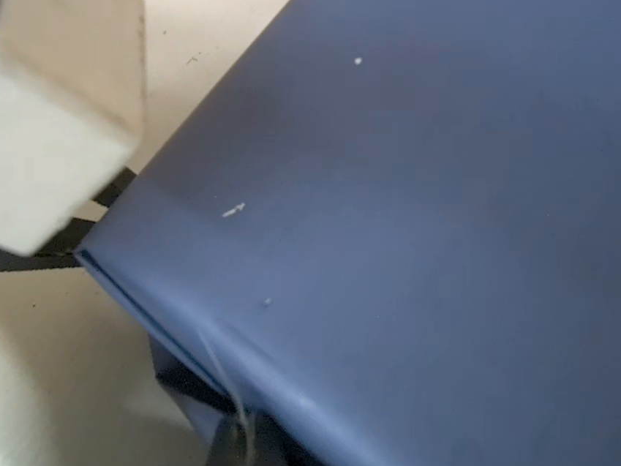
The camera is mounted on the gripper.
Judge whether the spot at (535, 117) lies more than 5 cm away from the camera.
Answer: Yep.
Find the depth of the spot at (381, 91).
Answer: Approximately 0.113 m.
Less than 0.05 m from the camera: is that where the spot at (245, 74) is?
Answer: Nope.
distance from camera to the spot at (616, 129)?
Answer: Approximately 0.101 m.
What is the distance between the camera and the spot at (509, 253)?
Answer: Approximately 0.093 m.
